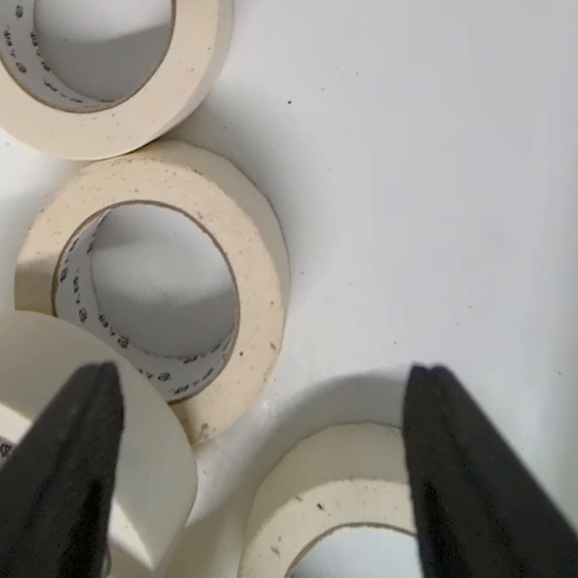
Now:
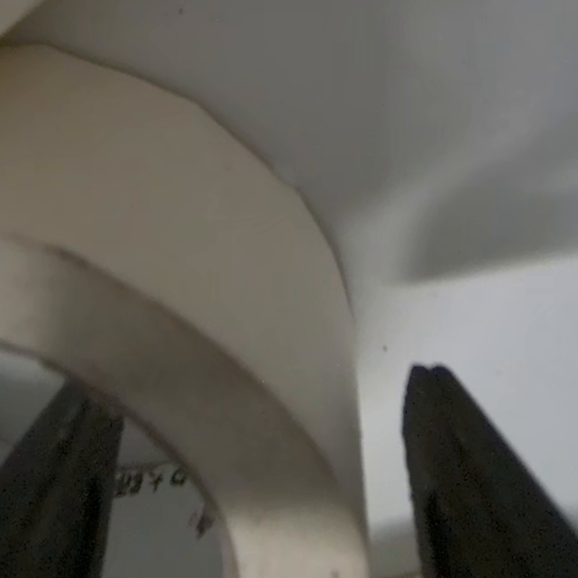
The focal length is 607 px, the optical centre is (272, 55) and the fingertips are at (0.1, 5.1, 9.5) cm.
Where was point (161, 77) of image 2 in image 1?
[211, 148]
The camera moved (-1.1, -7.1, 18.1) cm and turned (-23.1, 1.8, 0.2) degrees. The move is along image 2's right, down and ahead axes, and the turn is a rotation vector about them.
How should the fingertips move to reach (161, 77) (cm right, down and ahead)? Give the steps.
In image 1: (211, 148)
Lens distortion: small, but non-square pixels can throw off triangulation
Estimated depth ≈ 10.0 cm
Right of the camera = (x − centre x) × depth / focal length = (161 − 272) × 10.0 / 607 = -1.8 cm
Down from the camera = (y − centre y) × depth / focal length = (77 − 55) × 10.0 / 607 = 0.4 cm
From the fingertips = (right, down, depth) − fingertips = (-1.8, 0.4, 10.0) − (0.1, 5.1, 9.5) = (-1.9, -4.7, 0.5) cm
Between the fingers? no
